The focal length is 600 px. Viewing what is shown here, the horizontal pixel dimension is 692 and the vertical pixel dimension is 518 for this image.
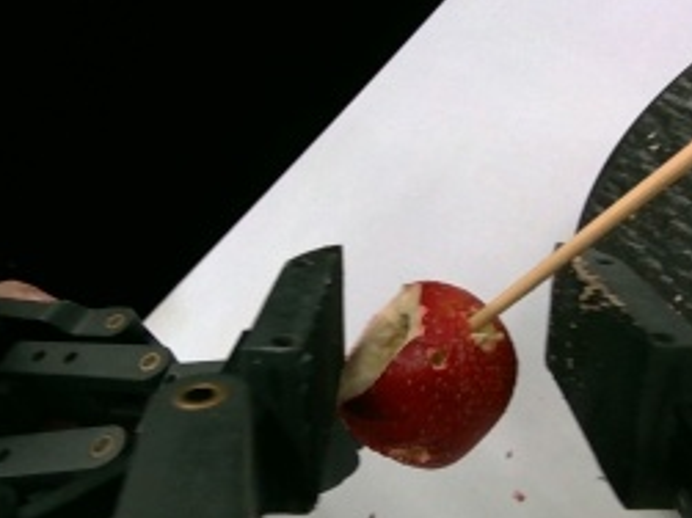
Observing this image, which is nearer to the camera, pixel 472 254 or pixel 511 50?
pixel 472 254

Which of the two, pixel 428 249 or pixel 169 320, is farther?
pixel 169 320

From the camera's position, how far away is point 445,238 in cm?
28.3

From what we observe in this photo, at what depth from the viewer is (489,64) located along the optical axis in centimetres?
36.5

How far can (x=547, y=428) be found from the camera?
0.598ft

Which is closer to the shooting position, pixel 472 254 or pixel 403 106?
pixel 472 254

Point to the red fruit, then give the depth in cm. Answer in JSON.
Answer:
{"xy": [431, 376], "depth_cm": 8.6}

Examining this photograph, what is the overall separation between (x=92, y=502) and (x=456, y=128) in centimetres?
30.9

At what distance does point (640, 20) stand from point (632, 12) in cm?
1.3

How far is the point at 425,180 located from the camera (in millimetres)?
328

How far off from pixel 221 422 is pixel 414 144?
31.8cm

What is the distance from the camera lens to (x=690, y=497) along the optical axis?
0.212 ft

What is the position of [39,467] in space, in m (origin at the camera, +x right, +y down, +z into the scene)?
(-0.063, 0.043, 0.130)

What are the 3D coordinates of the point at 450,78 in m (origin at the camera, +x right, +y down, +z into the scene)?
(0.069, -0.118, 0.388)

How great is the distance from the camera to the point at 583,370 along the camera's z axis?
84 mm

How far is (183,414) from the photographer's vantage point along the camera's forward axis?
64mm

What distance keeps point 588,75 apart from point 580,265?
23.5 cm

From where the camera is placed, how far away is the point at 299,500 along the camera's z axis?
0.251 ft
